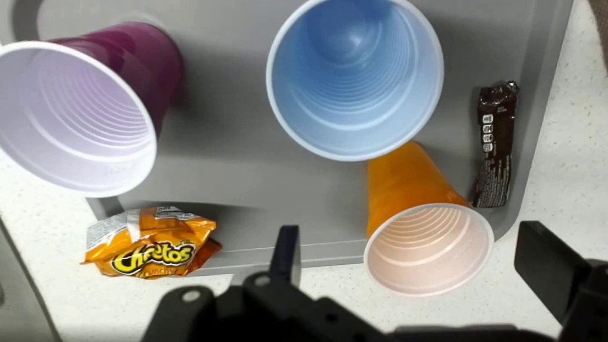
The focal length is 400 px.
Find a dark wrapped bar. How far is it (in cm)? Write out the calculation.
Location: (494, 145)
Endpoints: (489, 208), (499, 82)
Apparent size = sqrt((499 - 489)**2 + (208 - 82)**2) = 126 px
Physical size ~ 11.7 cm
Distance from the camera = focal length * physical size / apparent size = 400 * 11.7 / 126 = 37.1 cm
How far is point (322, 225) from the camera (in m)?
0.425
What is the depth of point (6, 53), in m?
0.203
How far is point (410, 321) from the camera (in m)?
0.525
